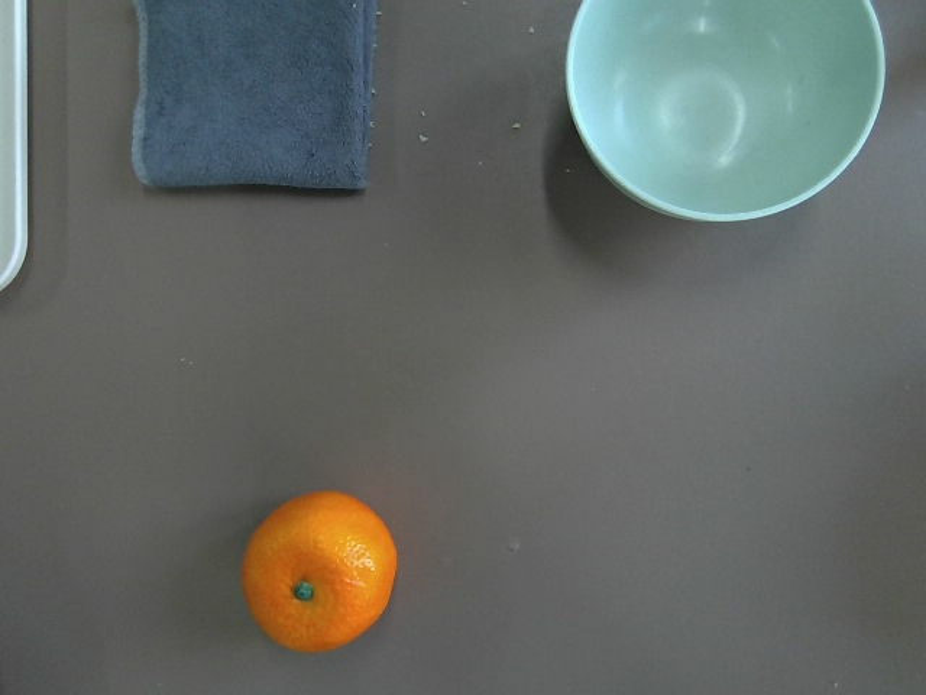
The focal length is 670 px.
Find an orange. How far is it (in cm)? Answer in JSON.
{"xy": [320, 558], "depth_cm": 30.6}
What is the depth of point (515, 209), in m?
0.351
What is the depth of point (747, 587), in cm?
33.8
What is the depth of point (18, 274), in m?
0.372
